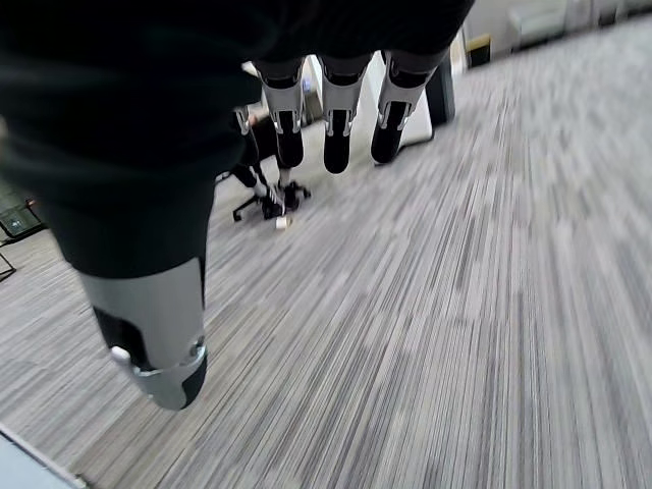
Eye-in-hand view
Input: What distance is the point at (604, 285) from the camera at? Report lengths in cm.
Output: 75.2 centimeters
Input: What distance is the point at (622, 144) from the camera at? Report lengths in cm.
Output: 133.1 centimeters
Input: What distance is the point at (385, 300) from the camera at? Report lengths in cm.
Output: 94.5 centimeters
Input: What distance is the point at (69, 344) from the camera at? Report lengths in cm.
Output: 130.3 centimeters
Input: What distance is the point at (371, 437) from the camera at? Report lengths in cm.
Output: 59.0 centimeters
